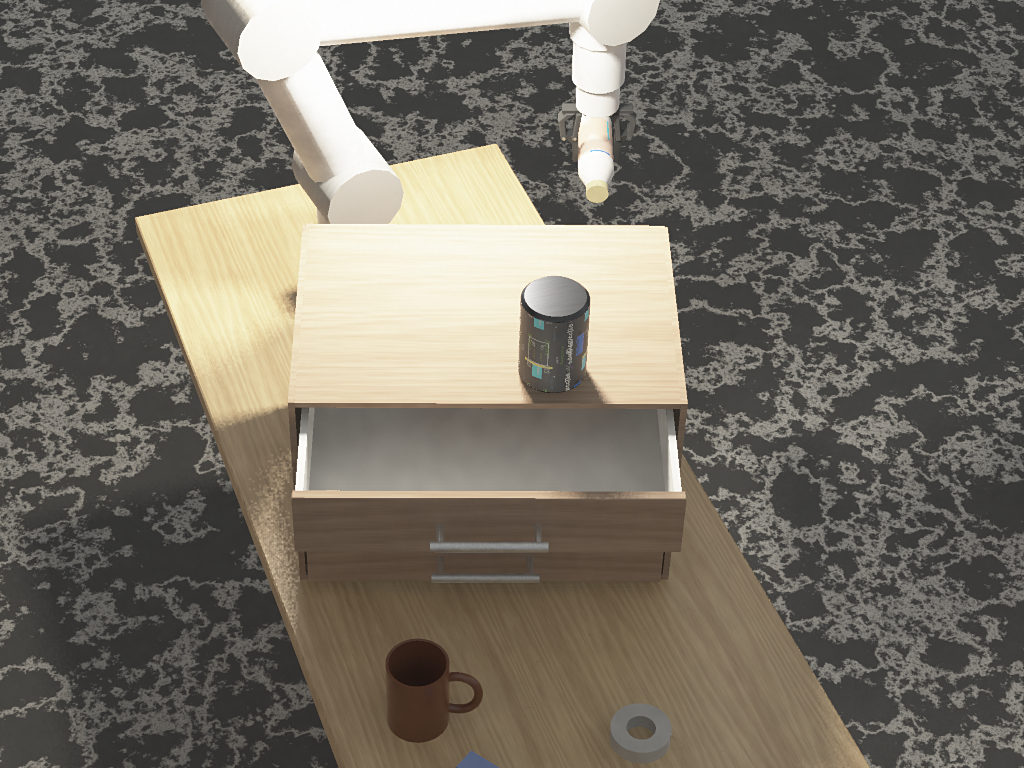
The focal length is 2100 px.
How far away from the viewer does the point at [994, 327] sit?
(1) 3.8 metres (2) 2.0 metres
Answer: (1) 3.8 metres
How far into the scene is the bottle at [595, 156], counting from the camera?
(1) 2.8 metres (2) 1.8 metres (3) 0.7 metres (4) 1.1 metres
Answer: (1) 2.8 metres
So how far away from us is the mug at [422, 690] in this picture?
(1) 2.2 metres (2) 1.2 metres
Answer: (1) 2.2 metres
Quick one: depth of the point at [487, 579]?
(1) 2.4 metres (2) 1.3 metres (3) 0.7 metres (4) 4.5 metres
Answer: (1) 2.4 metres
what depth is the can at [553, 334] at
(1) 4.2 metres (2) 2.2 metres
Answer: (2) 2.2 metres
